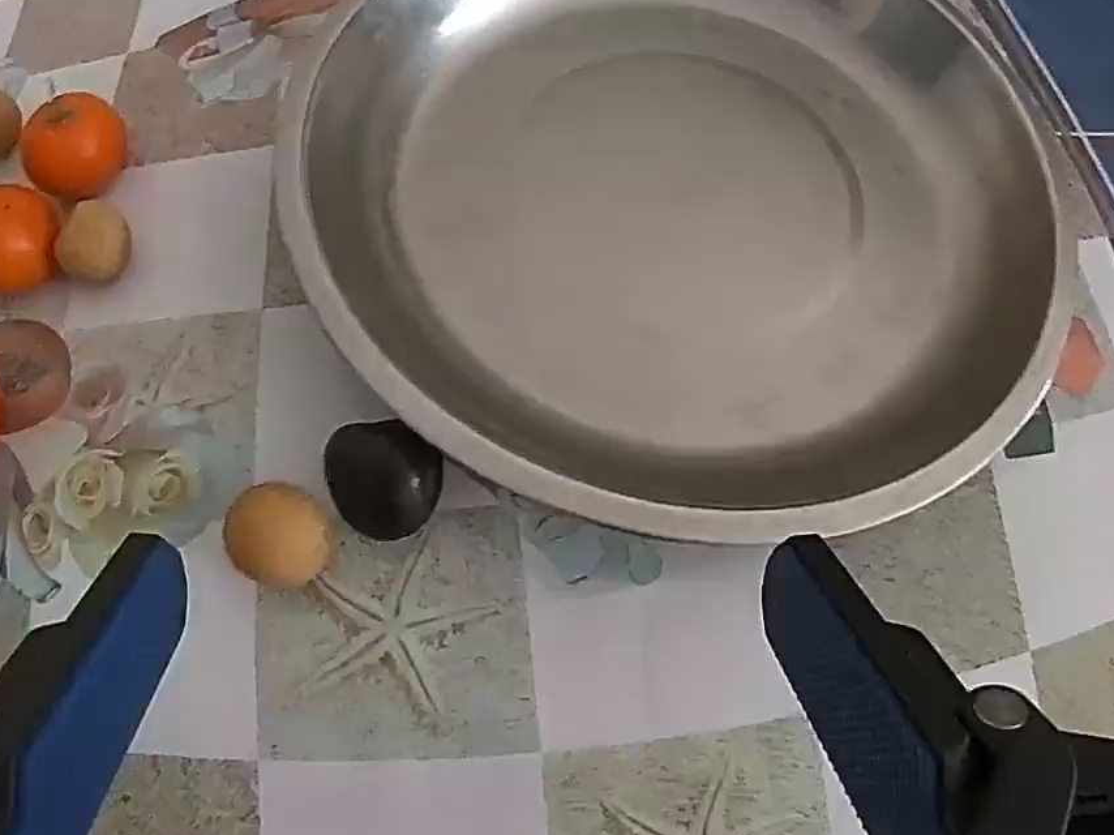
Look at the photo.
To tow the dark fruit at (381,469) farther from the orange at (77,145), which way should the robot drag it, left or right?
right

Which would need a bigger patch of clear table to be put down, the orange at (77,145) or the steel plate at (664,204)?
the steel plate

Using only one horizontal arrow key, which one, right or left, walks a crosshair from the orange at (77,145) onto the dark fruit at (381,469)?
right

Centered and lined up on top of the steel plate at (664,204), would the dark fruit at (381,469) extend past both ends of it?
no

